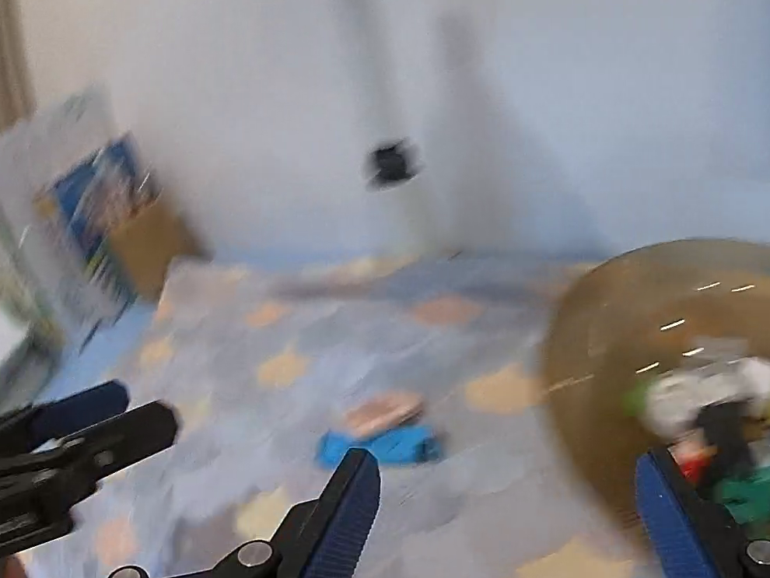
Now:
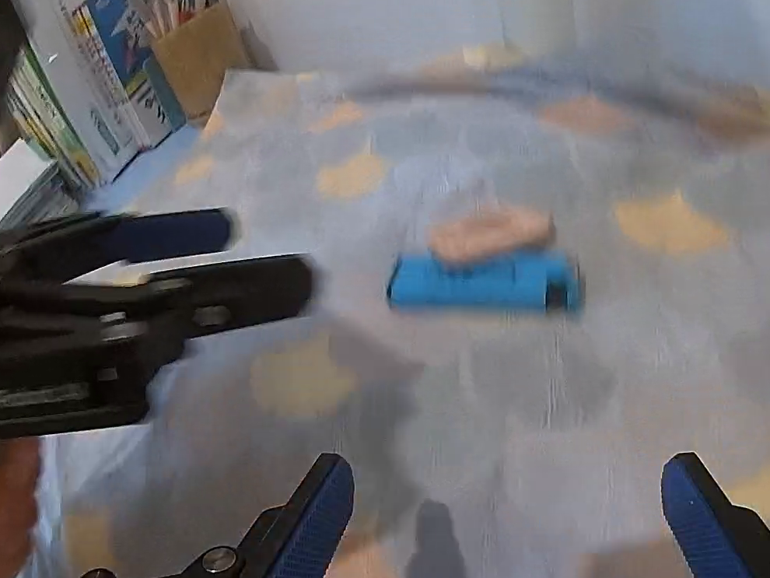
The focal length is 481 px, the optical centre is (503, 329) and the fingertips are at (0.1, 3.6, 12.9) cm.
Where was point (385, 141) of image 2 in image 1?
[304, 340]
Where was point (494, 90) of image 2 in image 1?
[379, 292]
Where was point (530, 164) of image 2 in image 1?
[406, 353]
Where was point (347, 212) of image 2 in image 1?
[283, 399]
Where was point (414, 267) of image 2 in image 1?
[335, 440]
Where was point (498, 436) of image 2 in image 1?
[394, 543]
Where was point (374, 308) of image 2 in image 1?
[307, 470]
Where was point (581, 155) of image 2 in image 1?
[442, 342]
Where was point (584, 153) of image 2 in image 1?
[444, 340]
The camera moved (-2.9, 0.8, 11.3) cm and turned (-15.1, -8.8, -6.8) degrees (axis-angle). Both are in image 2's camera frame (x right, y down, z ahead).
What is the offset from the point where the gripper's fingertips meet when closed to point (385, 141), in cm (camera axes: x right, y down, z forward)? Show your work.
Match in image 1: (304, 340)
Lens distortion: too large to triangulate
Depth by eye: about 28.1 cm
Right of the camera: about -7.4 cm
Down from the camera: about -11.8 cm
From the fingertips = (right, down, depth) - fingertips = (-7.4, -11.8, 28.1) - (0.1, 3.6, 12.9) = (-7.5, -15.4, 15.2) cm
Between the fingers? no
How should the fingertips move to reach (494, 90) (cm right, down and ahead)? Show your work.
Match in image 1: (379, 292)
Lens distortion: too large to triangulate
Depth by eye: about 28.1 cm
Right of the camera: about -0.6 cm
Down from the camera: about -15.3 cm
From the fingertips = (right, down, depth) - fingertips = (-0.6, -15.3, 28.1) - (0.1, 3.6, 12.9) = (-0.7, -18.9, 15.2) cm
Between the fingers? no
